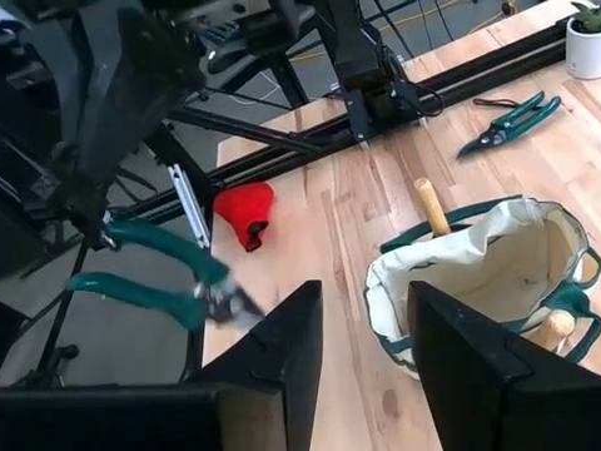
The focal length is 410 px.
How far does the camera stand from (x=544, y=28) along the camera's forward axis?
0.680 metres

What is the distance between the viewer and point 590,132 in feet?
1.720

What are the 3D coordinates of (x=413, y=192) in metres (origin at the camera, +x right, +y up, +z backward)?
(0.172, 0.050, -0.600)

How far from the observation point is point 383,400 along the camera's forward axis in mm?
444

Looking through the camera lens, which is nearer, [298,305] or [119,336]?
[298,305]

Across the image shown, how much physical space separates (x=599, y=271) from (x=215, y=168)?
68.2cm

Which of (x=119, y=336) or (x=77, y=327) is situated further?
(x=77, y=327)

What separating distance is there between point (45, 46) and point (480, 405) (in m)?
0.239

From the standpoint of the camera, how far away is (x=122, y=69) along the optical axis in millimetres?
198

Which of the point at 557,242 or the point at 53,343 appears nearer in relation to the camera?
the point at 557,242

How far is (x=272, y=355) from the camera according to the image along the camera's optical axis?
0.066 meters

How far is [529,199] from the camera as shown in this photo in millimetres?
351

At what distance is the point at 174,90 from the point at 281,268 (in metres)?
0.427

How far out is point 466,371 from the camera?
2.72 inches

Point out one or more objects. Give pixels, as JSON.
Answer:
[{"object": "green-handled pruning shears", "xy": [185, 305]}]

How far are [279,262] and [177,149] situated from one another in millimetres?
275

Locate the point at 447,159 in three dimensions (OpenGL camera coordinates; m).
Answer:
(0.228, 0.102, -0.610)

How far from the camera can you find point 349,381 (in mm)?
473
